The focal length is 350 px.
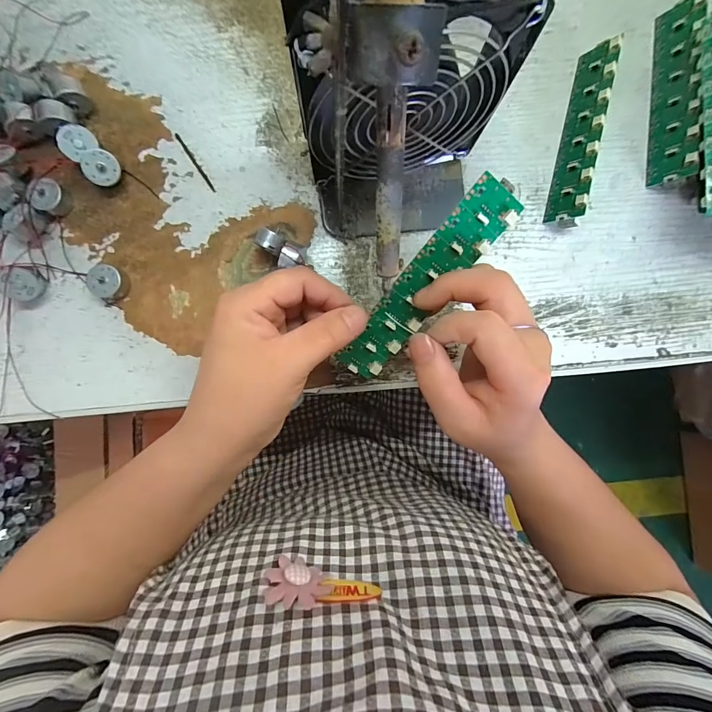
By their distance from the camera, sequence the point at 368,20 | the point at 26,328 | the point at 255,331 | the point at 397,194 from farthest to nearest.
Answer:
1. the point at 26,328
2. the point at 255,331
3. the point at 397,194
4. the point at 368,20

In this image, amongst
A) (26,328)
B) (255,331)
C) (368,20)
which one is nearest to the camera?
(368,20)

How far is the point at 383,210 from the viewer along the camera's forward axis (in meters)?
0.16

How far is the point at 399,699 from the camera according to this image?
0.478ft

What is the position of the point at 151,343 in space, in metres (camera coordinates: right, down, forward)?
(-0.154, -0.010, 0.265)

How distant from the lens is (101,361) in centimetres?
26.4

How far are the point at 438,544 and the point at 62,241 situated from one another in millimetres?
342

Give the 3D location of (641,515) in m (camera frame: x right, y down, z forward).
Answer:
(0.802, 0.449, 0.989)

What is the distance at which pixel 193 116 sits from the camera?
0.27 meters

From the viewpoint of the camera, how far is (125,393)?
0.862ft

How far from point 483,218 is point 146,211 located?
24.4 centimetres

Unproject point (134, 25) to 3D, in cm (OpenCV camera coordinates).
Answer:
(-16.9, -25.2, 26.9)

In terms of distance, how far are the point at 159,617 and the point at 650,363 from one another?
0.37m

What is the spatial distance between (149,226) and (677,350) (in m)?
0.42

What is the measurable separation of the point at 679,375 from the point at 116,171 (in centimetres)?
122.0

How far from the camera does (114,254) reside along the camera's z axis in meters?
0.27

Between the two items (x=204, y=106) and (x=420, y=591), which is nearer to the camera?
(x=420, y=591)

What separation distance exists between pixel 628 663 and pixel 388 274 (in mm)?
270

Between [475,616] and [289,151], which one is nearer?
[475,616]

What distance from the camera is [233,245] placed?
269 millimetres

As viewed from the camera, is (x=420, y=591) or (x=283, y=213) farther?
(x=283, y=213)

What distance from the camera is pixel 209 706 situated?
0.15m

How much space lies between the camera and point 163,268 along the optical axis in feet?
0.88
